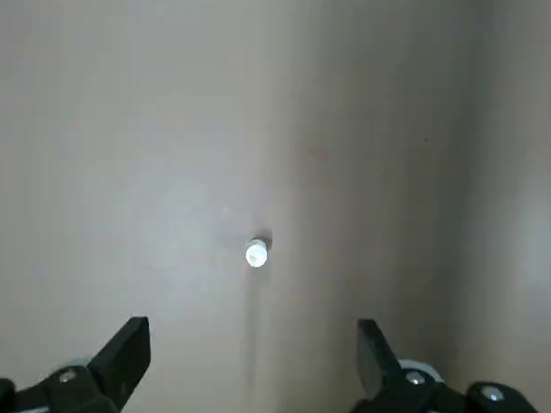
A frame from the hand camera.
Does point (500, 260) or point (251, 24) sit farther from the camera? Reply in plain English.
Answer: It's point (500, 260).
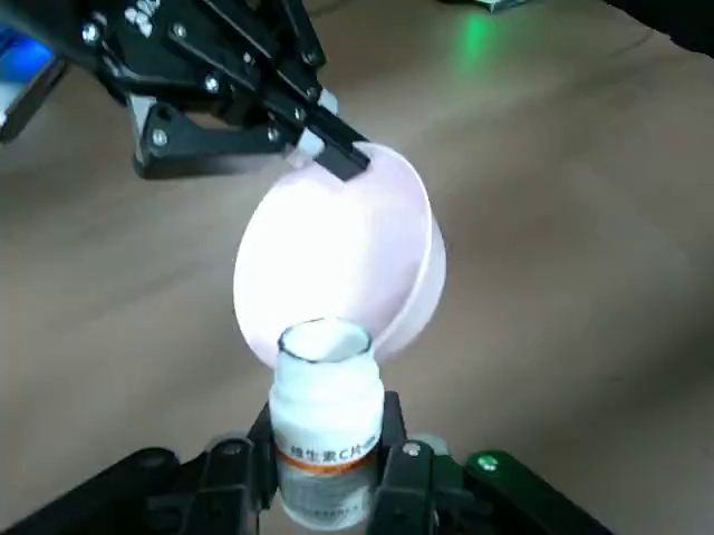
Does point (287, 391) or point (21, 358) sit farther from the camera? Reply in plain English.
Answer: It's point (21, 358).
